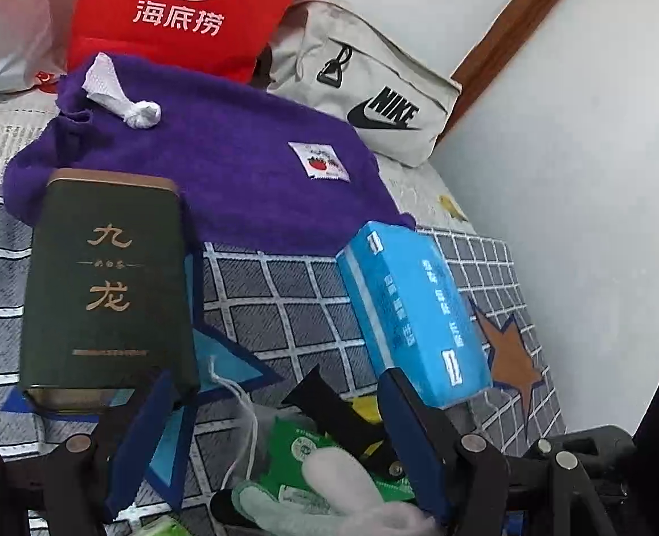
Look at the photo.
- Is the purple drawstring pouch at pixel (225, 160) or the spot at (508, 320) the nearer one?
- the purple drawstring pouch at pixel (225, 160)
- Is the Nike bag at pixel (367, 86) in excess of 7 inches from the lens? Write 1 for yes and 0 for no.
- 1
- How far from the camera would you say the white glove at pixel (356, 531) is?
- roughly 2.8 inches
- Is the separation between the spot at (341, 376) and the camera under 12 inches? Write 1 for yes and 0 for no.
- 1
